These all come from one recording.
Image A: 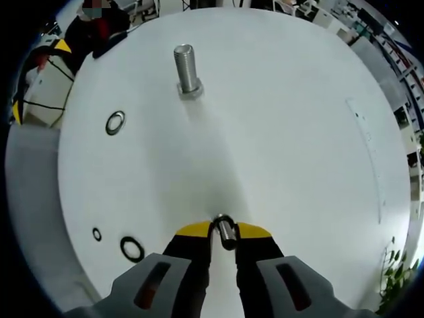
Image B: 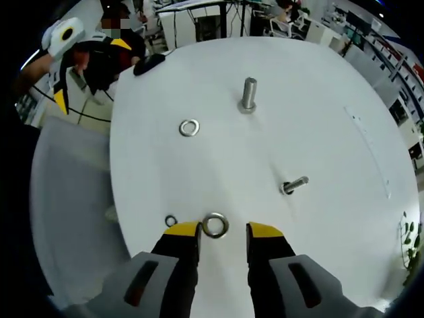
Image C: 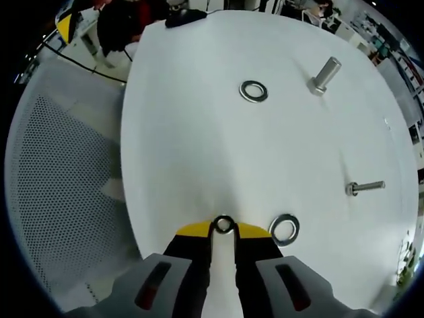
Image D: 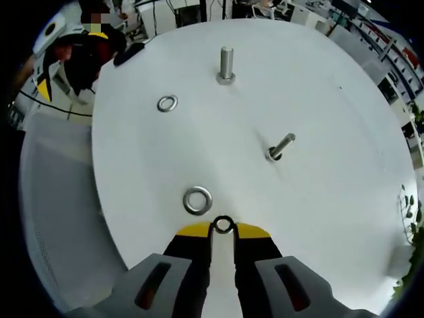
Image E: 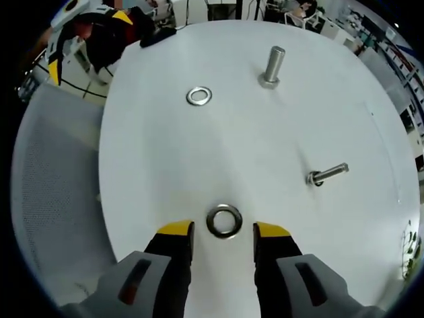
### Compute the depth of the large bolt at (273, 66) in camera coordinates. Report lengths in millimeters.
151

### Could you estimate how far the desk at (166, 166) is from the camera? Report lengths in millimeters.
155

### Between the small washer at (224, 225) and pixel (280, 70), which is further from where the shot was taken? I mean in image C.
pixel (280, 70)

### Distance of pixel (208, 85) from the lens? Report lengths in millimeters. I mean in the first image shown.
169

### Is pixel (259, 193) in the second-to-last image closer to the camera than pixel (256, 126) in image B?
Yes.

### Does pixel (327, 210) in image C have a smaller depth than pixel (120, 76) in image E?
Yes.

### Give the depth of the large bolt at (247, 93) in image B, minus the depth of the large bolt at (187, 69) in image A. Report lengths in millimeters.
85

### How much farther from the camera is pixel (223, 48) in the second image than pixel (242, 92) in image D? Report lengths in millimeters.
139

